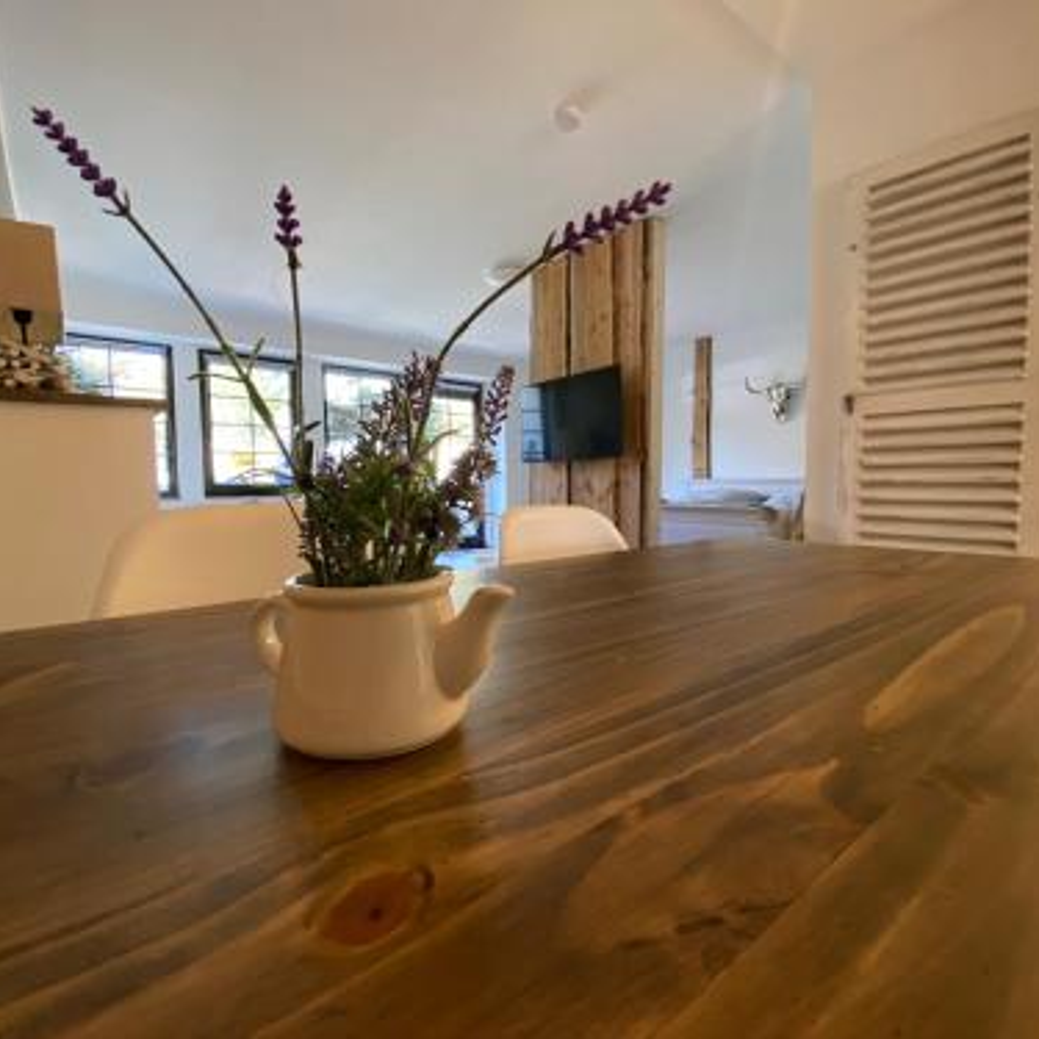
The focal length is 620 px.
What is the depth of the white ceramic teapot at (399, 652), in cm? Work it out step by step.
Opposite edges: (253, 634), (497, 634)
Physical span ~ 14.2 cm
Span in the image = 497 - 253 = 244 px
Depth = focal length * physical span / span in the image = 620 * 14.2 / 244 = 36.1 cm
